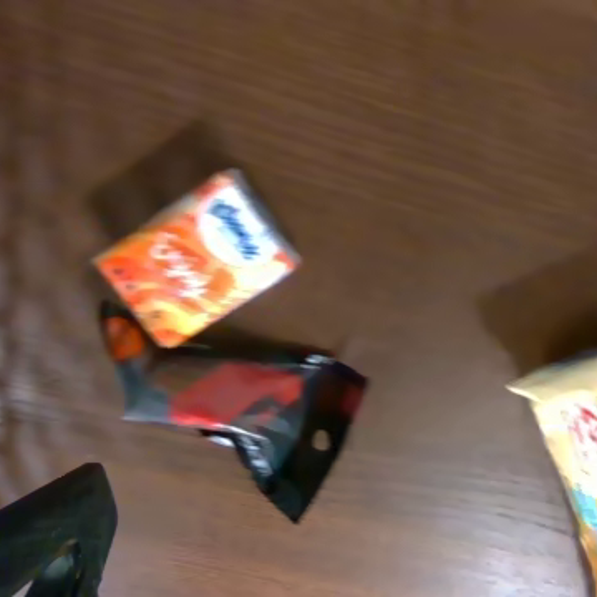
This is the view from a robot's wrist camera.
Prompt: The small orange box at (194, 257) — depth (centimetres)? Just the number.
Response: 23.9

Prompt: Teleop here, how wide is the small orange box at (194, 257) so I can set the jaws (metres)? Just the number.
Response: 0.053

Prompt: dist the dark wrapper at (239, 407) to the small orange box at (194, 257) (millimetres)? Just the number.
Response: 73

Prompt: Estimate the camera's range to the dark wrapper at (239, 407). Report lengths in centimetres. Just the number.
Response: 25.5

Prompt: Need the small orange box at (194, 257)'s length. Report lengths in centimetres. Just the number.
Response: 7.6

